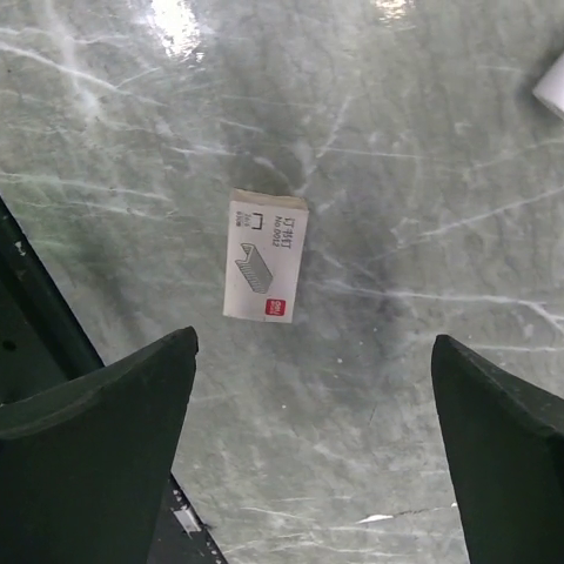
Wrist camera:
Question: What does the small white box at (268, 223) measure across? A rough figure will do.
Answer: About 3 centimeters across.

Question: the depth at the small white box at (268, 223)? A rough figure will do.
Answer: 18 centimeters.

